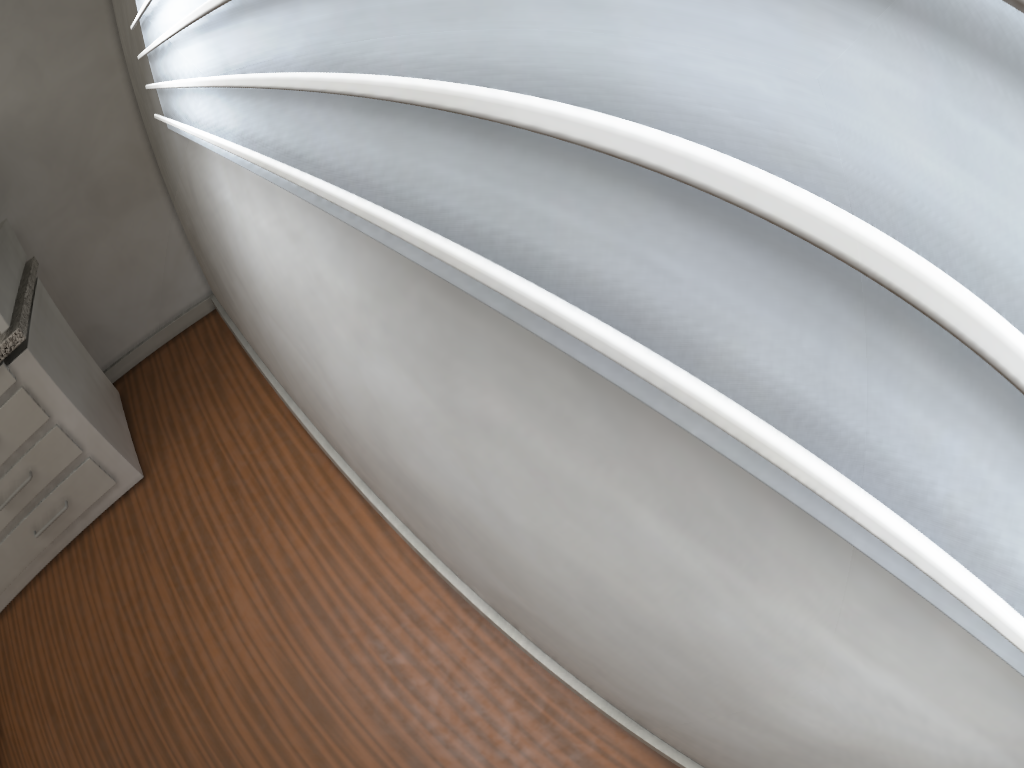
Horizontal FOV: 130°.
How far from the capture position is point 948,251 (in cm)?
7.5

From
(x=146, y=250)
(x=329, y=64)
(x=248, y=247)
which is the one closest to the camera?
(x=329, y=64)

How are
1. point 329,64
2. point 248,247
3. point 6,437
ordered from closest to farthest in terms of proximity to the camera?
1. point 329,64
2. point 248,247
3. point 6,437

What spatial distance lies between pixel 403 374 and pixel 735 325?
1.446 feet

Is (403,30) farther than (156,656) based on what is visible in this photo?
No

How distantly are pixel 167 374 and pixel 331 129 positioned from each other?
2.38 m

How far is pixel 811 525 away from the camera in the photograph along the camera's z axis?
0.698ft

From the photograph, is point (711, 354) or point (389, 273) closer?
point (711, 354)

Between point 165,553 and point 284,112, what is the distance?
70.21 inches

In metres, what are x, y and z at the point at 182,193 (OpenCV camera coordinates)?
(-1.217, -0.703, 1.254)

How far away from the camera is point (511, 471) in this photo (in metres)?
0.47

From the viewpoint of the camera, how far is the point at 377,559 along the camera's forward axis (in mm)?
1376

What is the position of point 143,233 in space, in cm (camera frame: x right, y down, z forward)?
(-187.8, -76.7, 167.3)

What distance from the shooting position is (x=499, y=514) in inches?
23.23

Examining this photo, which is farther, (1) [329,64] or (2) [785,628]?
(2) [785,628]

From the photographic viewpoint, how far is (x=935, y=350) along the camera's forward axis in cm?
9.0

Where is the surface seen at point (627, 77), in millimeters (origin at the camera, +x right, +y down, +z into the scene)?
(36, -95, 114)

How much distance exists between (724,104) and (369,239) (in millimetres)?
353

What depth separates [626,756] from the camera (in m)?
0.96

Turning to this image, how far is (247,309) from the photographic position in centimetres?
130.9

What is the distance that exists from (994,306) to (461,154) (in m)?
0.21

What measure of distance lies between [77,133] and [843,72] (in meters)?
2.52

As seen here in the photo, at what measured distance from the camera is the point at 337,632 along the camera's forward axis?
1.20 meters
